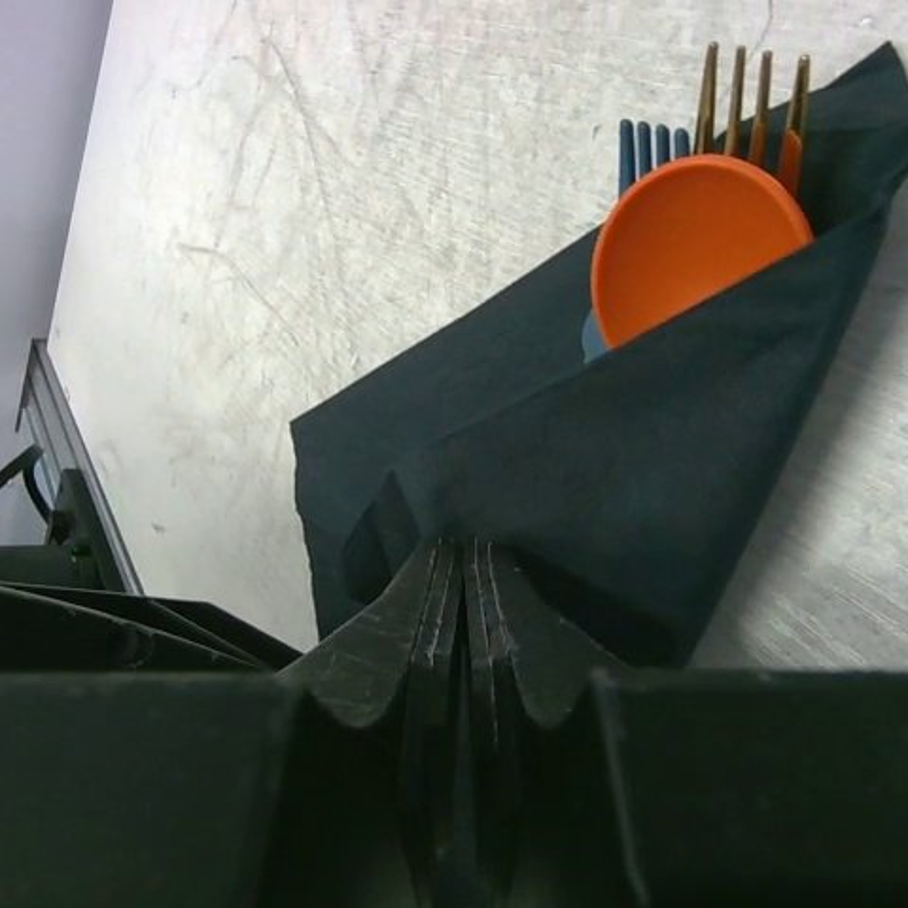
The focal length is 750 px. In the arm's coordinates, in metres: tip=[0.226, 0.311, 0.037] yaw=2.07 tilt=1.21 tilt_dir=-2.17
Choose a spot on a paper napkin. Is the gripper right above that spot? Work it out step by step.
Paper napkin: at (621, 473)
Spot straight below the gripper: (456, 545)
Gap right in the picture ≈ 0.035 m
Gap up in the picture ≈ 0.012 m
Picture right, in the arm's axes = (cos(yaw), sin(yaw)) = (cos(2.07), sin(2.07)) = (-0.479, 0.878)
Picture up, in the arm's axes = (-sin(yaw), cos(yaw)) = (-0.878, -0.479)
Move = gap right × picture right + gap up × picture up = 0.035 × (-0.479, 0.878) + 0.012 × (-0.878, -0.479) = (-0.027, 0.025) m
Target = tip + move = (0.226, 0.311) + (-0.027, 0.025) = (0.199, 0.336) m
Length of the move = √((-0.027)² + 0.025²) = 0.037 m
Lined up (within 0.02 m)? 0.037 ≥ 0.02, so no
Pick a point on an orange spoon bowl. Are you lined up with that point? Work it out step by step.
Orange spoon bowl: at (697, 237)
Spot straight below the gripper: (456, 545)
Gap right in the picture ≈ 0.048 m
Gap up in the picture ≈ 0.052 m
Picture right, in the arm's axes = (cos(yaw), sin(yaw)) = (cos(2.07), sin(2.07)) = (-0.479, 0.878)
Picture up, in the arm's axes = (-sin(yaw), cos(yaw)) = (-0.878, -0.479)
Move = gap right × picture right + gap up × picture up = 0.048 × (-0.479, 0.878) + 0.052 × (-0.878, -0.479) = (-0.069, 0.017) m
Target = tip + move = (0.226, 0.311) + (-0.069, 0.017) = (0.157, 0.328) m
Length of the move = √((-0.069)² + 0.017²) = 0.071 m
Lined up (within 0.02 m)? 0.071 ≥ 0.02, so no
